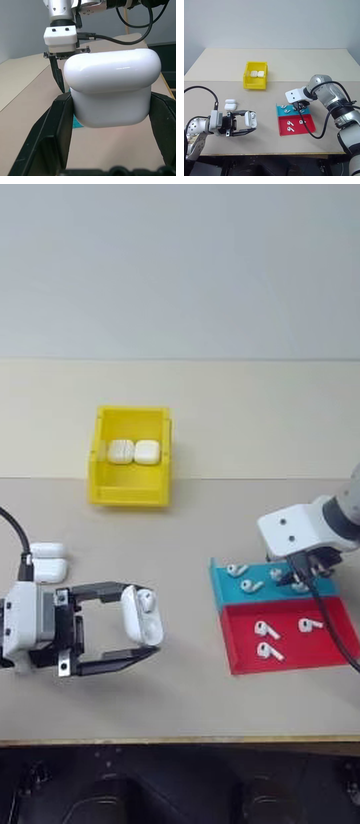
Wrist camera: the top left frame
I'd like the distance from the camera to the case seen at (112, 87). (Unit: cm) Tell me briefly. The estimated depth of the case seen at (112, 87) from the camera is 7.5 cm.
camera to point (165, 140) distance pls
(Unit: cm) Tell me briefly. Measured from the camera, point (165, 140) is 7.0 cm away.
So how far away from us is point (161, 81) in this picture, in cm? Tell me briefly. The distance from the camera to point (161, 81) is 28.2 cm.
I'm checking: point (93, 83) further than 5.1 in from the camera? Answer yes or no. no
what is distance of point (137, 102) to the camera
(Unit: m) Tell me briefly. Looking through the camera, point (137, 102) is about 0.085 m away.
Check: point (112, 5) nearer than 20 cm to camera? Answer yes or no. no
